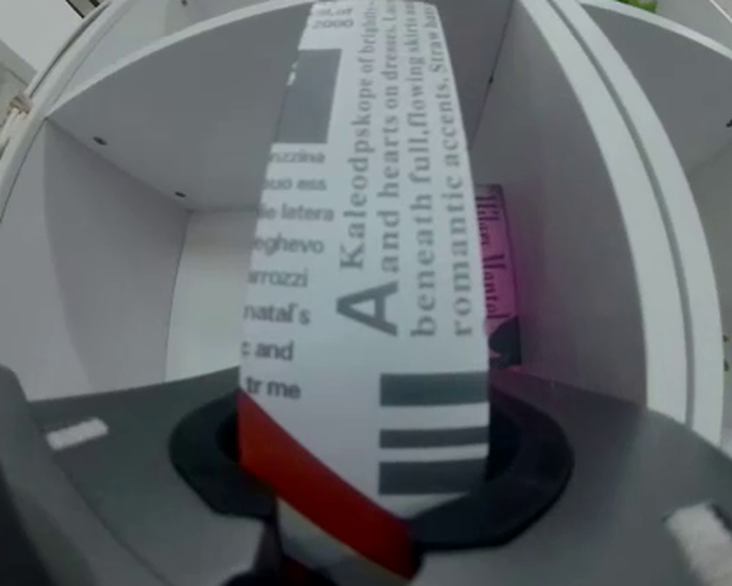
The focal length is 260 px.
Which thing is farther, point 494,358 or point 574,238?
point 494,358

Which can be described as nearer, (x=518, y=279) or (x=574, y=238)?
(x=574, y=238)

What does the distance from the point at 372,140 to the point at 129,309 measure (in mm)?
370

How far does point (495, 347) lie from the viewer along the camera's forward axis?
124 millimetres

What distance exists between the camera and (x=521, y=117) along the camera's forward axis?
0.091 metres

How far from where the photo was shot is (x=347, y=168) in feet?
0.218

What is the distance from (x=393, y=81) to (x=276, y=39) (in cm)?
8.5

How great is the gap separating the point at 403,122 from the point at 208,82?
15.0cm

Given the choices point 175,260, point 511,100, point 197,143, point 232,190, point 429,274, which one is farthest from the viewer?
point 175,260

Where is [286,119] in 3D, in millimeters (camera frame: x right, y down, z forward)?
(-26, -55, 71)

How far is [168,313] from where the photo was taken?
0.339 metres

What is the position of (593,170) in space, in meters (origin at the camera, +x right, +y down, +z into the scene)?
(0.068, -0.032, 0.057)

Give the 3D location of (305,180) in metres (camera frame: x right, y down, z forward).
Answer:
(-0.017, -0.030, 0.066)

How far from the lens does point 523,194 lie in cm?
10.5

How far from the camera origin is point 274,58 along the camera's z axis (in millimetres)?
107

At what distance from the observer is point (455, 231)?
0.221ft

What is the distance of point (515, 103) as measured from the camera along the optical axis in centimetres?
9.3

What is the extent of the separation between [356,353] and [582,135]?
9.1 cm

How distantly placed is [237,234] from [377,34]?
0.322 m

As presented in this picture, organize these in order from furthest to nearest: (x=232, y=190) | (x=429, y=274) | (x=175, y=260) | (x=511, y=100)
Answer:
(x=175, y=260) → (x=232, y=190) → (x=511, y=100) → (x=429, y=274)

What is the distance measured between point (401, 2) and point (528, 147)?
3.49 inches

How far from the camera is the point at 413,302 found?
64mm

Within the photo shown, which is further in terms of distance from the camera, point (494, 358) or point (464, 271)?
point (494, 358)
